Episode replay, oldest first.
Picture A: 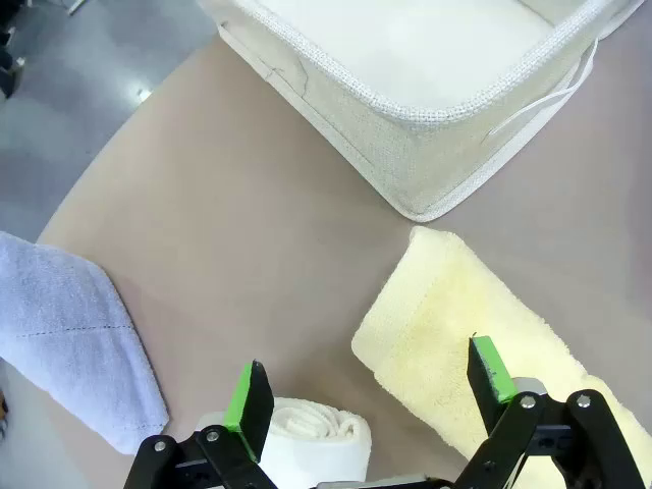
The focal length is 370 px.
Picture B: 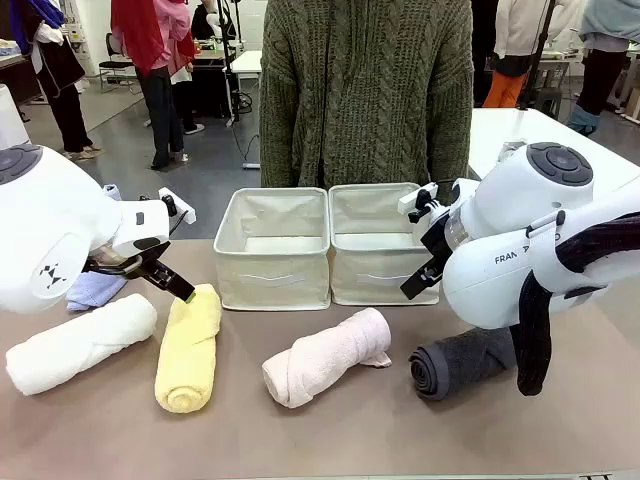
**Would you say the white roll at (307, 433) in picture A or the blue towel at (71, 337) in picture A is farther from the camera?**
blue towel

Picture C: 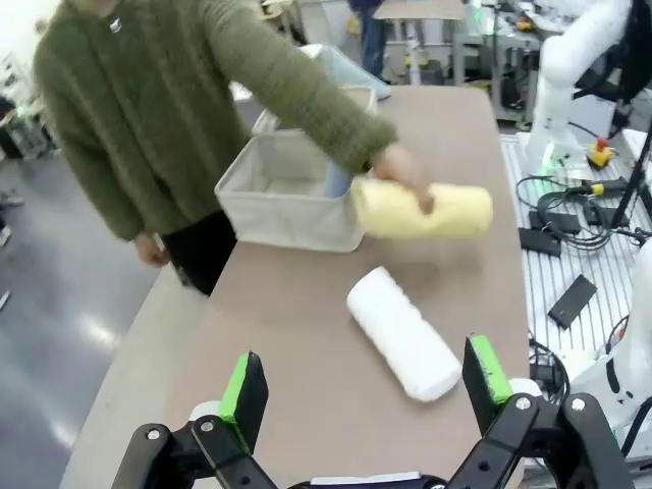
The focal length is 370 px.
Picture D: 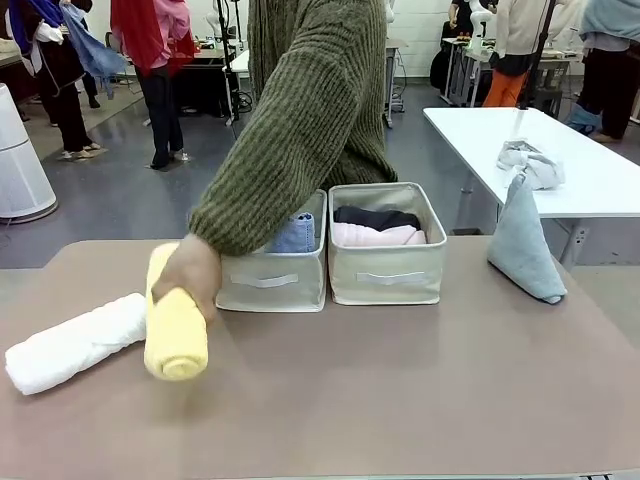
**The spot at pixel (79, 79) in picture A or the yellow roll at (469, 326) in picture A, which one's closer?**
yellow roll at (469, 326) in picture A

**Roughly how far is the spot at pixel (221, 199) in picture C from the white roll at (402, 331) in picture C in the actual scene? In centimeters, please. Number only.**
43.3

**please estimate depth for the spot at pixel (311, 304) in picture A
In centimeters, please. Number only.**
25.5

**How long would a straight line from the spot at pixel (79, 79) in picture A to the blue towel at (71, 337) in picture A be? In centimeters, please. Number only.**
210.4

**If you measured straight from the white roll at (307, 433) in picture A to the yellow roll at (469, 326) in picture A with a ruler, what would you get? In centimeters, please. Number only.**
10.1

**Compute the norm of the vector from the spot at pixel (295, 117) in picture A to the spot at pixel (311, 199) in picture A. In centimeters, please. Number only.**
6.8

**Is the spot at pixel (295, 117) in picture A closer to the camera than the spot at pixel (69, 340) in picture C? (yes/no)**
Yes

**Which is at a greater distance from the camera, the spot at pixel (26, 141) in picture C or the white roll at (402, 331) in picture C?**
spot at pixel (26, 141) in picture C

